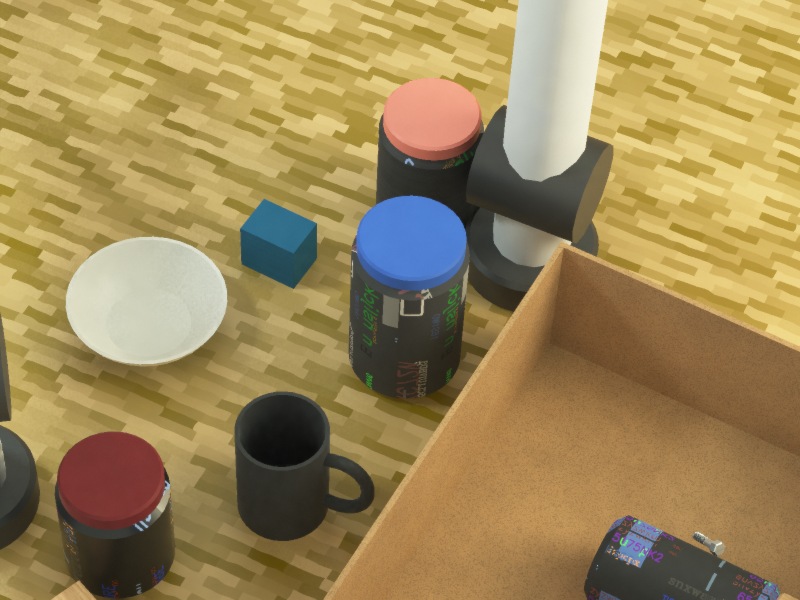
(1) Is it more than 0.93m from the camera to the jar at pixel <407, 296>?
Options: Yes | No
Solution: Yes
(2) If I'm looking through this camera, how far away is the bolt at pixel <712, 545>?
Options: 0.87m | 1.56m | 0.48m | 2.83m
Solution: 1.56m
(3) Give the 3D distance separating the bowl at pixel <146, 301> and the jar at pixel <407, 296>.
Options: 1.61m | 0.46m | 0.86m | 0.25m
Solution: 0.25m
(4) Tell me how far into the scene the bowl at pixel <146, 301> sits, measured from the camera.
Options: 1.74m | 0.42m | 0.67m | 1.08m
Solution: 1.74m
